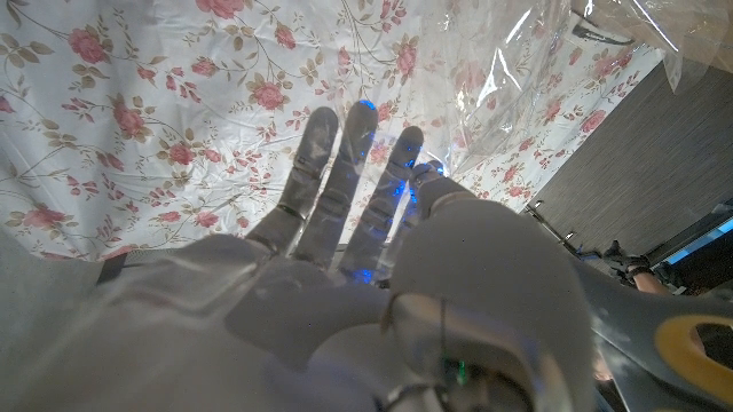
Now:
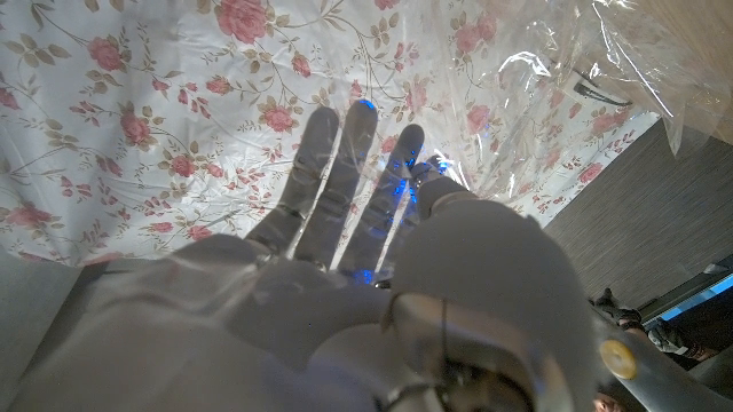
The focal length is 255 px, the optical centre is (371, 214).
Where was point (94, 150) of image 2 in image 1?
[93, 147]
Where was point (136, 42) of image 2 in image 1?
[116, 30]
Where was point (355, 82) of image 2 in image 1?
[342, 49]
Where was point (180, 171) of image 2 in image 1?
[179, 159]
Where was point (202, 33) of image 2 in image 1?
[179, 13]
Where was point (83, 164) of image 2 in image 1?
[85, 161]
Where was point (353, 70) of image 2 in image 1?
[339, 36]
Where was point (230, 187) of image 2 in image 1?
[230, 170]
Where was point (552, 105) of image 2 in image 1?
[551, 53]
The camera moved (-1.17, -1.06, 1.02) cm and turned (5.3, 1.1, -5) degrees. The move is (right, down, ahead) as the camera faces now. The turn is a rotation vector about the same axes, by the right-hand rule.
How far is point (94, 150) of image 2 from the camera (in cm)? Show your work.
Same point in image 1: (93, 147)
Lens distortion: small
With the camera's turn undone = (93, 147) rotated by (-5.3, -1.1, 5) degrees = (95, 147)
Parallax in y = 147 - 150 = -3 px, too small to triangulate
Depth by eye ≈ 54.5 cm
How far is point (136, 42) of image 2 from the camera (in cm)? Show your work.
Same point in image 1: (116, 30)
Lens distortion: small, but non-square pixels can throw off triangulation
Depth by eye ≈ 44.8 cm
